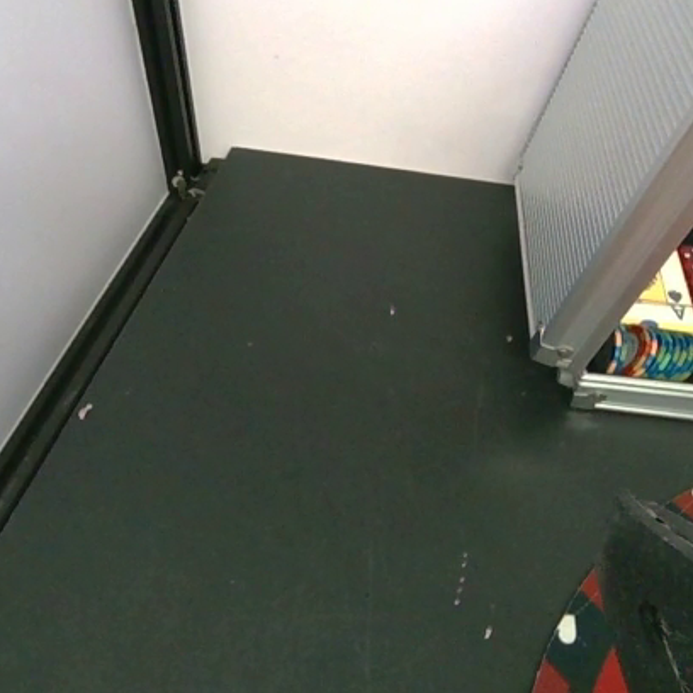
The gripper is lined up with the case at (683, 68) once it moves 17 cm right and 4 cm up.
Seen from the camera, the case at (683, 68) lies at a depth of 30 cm.
